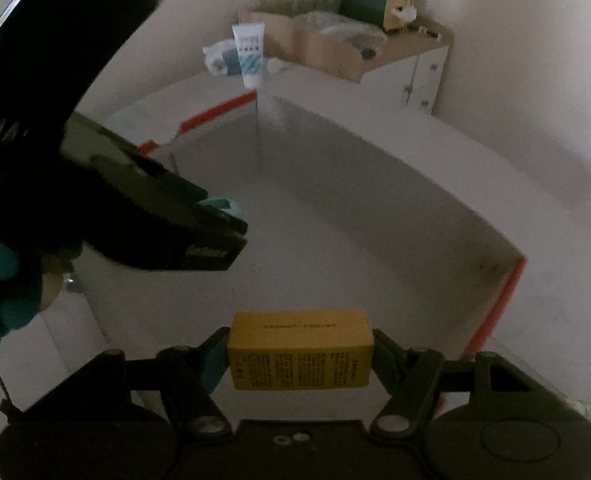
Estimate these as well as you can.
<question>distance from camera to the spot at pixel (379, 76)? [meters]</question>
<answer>0.588</answer>
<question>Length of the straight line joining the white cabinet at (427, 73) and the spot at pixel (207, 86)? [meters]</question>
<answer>0.644</answer>
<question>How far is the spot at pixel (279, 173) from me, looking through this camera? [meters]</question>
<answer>0.335</answer>
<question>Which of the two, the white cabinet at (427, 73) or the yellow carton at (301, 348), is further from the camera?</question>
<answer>white cabinet</answer>
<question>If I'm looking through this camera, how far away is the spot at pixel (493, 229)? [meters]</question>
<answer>0.179</answer>
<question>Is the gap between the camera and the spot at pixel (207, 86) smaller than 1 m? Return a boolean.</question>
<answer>true</answer>
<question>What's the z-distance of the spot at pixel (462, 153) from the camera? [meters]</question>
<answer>0.406</answer>
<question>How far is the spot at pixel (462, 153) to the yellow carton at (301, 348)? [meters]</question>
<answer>0.417</answer>
